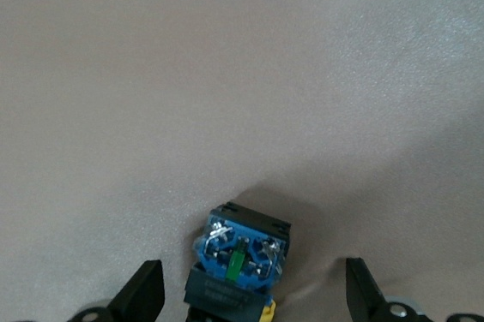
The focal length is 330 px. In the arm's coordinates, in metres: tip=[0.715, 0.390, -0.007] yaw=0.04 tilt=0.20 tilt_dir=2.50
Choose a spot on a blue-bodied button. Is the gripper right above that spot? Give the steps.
Blue-bodied button: pixel (244, 251)
Where the gripper would land: (254, 266)
Gap right in the image: about 0.003 m
Gap up in the image: about 0.018 m
Image right, in the arm's axes = (cos(yaw), sin(yaw)) = (cos(0.04), sin(0.04)) = (0.999, 0.040)
Image up, in the arm's axes = (-sin(yaw), cos(yaw)) = (-0.040, 0.999)
Move = gap right * image right + gap up * image up = 0.003 * (0.999, 0.040) + 0.018 * (-0.040, 0.999) = (0.002, 0.018) m
Target = tip + move = (0.715, 0.390) + (0.002, 0.018) = (0.717, 0.408) m
Distance to move = sqrt(0.002^2 + 0.018^2) = 0.018 m
Lined up (within 0.02 m)? 0.018 < 0.02, so yes
